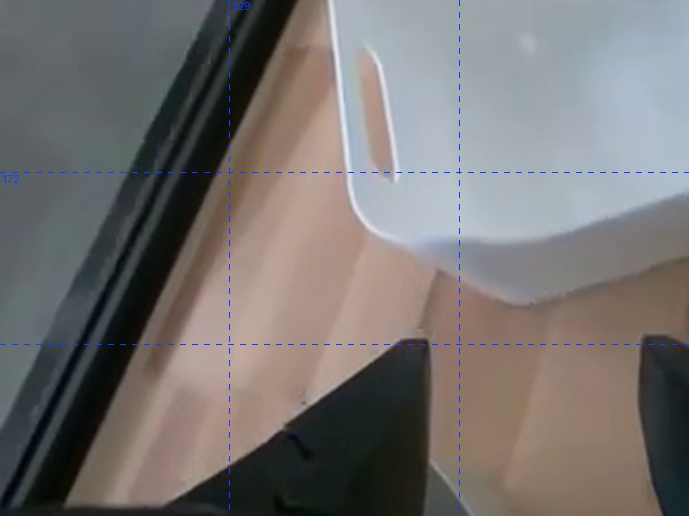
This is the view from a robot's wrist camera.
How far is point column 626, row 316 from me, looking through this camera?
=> Point column 626, row 316 sits about 9.9 in away.
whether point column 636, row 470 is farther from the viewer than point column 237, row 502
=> Yes.
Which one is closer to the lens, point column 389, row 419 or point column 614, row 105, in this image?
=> Point column 389, row 419.
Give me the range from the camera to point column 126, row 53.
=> About 83.5 in from the camera.
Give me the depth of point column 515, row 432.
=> 10.1 in, roughly.
